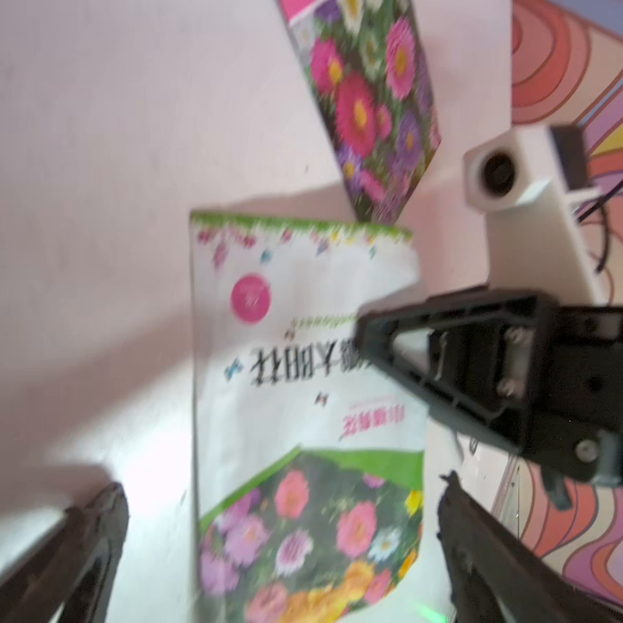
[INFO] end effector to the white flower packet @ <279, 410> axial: 4cm
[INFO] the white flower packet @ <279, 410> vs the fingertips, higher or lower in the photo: higher
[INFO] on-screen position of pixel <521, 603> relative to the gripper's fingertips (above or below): below
